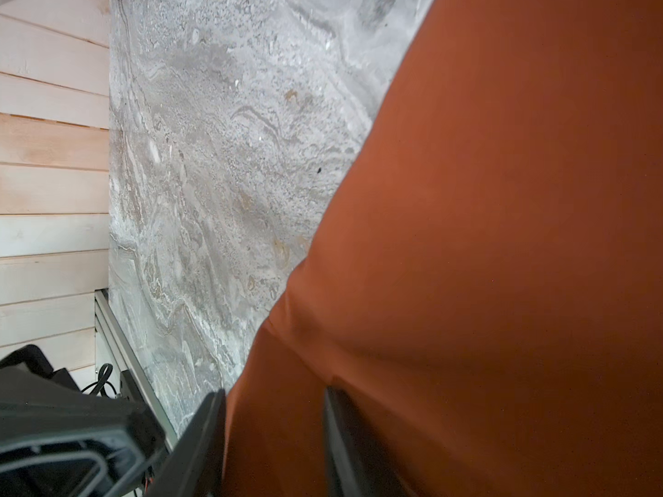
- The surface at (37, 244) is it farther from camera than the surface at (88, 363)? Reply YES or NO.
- NO.
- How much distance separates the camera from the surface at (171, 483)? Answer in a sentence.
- From the lens, the surface at (171, 483) is about 2.3 in away.
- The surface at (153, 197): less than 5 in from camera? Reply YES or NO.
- NO.
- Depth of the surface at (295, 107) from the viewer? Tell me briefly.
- The surface at (295, 107) is at a depth of 5.7 in.
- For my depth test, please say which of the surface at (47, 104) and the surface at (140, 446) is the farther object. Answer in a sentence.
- Seen from the camera, of the surface at (47, 104) and the surface at (140, 446) the further one is the surface at (47, 104).
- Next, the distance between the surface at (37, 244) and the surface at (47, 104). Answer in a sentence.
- distance from the surface at (37, 244) to the surface at (47, 104) is roughly 7.8 in
